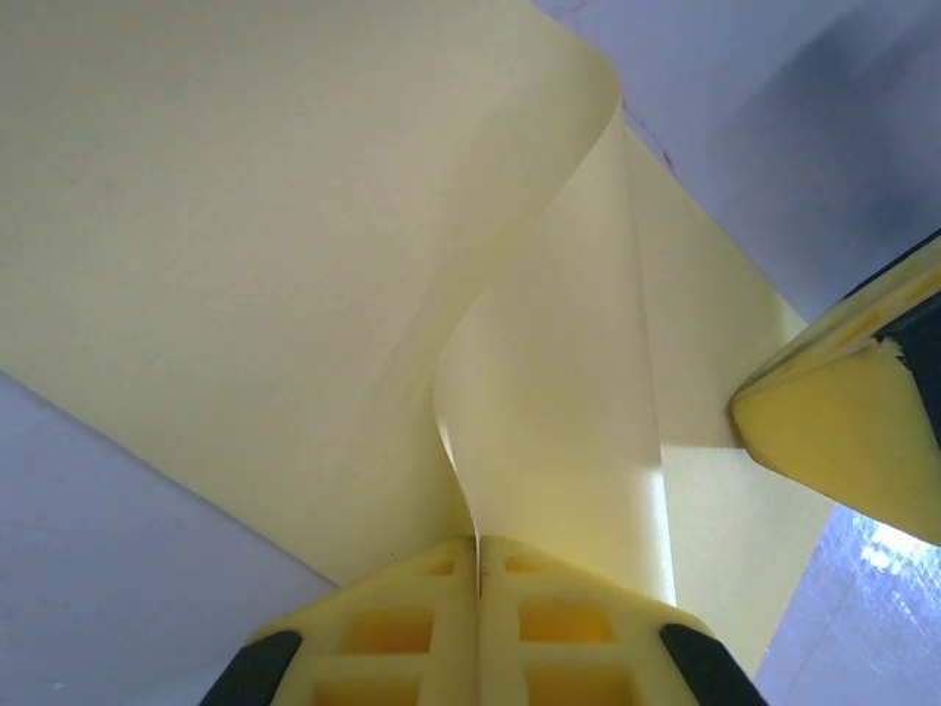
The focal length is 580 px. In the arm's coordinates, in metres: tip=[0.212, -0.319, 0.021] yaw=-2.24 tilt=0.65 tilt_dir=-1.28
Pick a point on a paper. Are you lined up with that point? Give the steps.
Paper: pixel (266, 202)
Spot straight below the gripper: (466, 557)
Error right in the picture ≈ -0.033 m
Error up in the picture ≈ 0.058 m
Picture right, in the arm's axes = (cos(yaw), sin(yaw)) = (cos(-2.24), sin(-2.24)) = (-0.620, -0.784)
Picture up, in the arm's axes = (-sin(yaw), cos(yaw)) = (0.784, -0.620)
Move = error right * picture right + error up * picture up = -0.033 * (-0.620, -0.784) + 0.058 * (0.784, -0.620) = (0.066, -0.010) m
New position = tip + move = (0.212, -0.319) + (0.066, -0.010) = (0.278, -0.329) m
Length of the move = sqrt(0.066^2 + (-0.010)^2) = 0.067 m
Lined up (within 0.02 m)? 0.067 >= 0.02, so no
